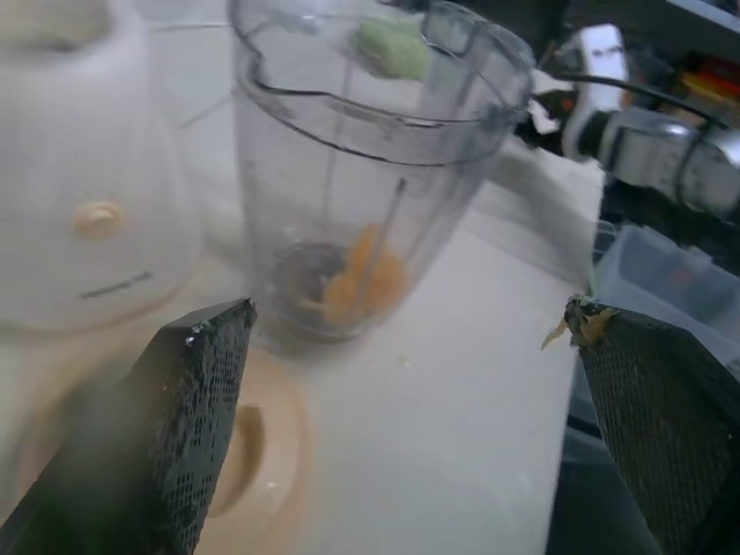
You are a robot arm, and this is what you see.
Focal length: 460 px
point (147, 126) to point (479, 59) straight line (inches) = 6.3
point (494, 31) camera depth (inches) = 8.3
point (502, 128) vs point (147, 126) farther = point (147, 126)
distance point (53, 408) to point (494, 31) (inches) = 10.7
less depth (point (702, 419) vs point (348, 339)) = point (702, 419)
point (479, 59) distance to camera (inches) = 8.5
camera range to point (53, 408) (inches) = 8.5
